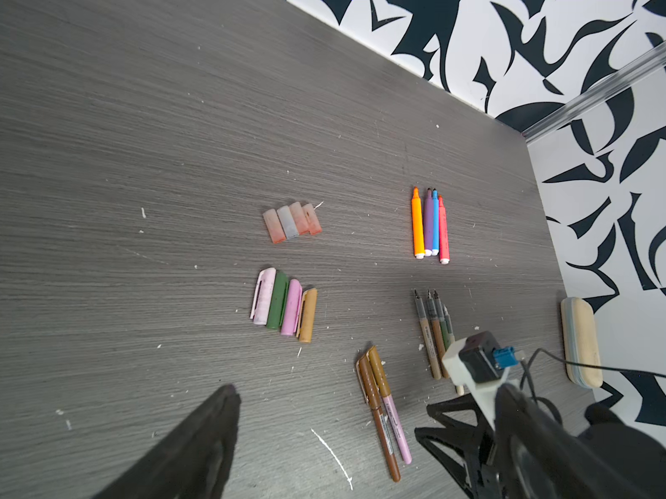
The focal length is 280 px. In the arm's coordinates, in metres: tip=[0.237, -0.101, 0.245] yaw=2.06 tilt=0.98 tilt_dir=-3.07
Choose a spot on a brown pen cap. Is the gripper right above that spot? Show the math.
Brown pen cap: at (372, 353)
Spot straight below the gripper: (236, 381)
Error right in the picture ≈ 0.155 m
Error up in the picture ≈ 0.026 m
Picture right, in the arm's axes = (cos(yaw), sin(yaw)) = (cos(2.06), sin(2.06)) = (-0.470, 0.883)
Picture up, in the arm's axes = (-sin(yaw), cos(yaw)) = (-0.883, -0.470)
Move = error right * picture right + error up * picture up = 0.155 * (-0.470, 0.883) + 0.026 * (-0.883, -0.470) = (-0.096, 0.125) m
New position = tip + move = (0.237, -0.101) + (-0.096, 0.125) = (0.141, 0.024) m
Distance to move = sqrt((-0.096)^2 + 0.125^2) = 0.158 m
Lined up (within 0.02 m)? 0.158 >= 0.02, so no
